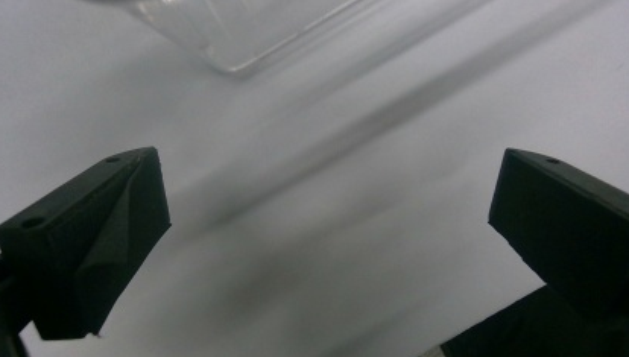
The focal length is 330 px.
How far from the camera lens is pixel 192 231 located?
0.387ft

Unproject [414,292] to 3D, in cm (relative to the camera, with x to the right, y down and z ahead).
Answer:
(4.0, 4.6, 13.1)

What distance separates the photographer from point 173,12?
10.3cm

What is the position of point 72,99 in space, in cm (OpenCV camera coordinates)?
(-7.8, -2.5, 10.5)

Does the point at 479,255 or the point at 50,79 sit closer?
the point at 50,79

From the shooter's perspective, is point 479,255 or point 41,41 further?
point 479,255

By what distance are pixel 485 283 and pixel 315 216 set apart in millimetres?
76

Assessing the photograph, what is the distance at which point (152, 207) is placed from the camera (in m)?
0.083

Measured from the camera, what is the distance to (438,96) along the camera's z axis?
116 millimetres

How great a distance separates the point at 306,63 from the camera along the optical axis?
110 millimetres

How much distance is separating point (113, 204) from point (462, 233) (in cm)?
11.7

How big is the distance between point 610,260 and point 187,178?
113mm

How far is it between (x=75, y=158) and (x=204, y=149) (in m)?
0.042

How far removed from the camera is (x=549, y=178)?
0.242 ft

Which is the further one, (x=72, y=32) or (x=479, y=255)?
(x=479, y=255)

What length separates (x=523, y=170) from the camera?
3.20 inches

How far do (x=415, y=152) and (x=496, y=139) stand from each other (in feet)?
0.102

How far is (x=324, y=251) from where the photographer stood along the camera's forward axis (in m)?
0.124

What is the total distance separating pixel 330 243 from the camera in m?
0.124

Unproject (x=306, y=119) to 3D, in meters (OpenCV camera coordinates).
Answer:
(-0.003, -0.020, 0.114)

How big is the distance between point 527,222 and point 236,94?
0.092m
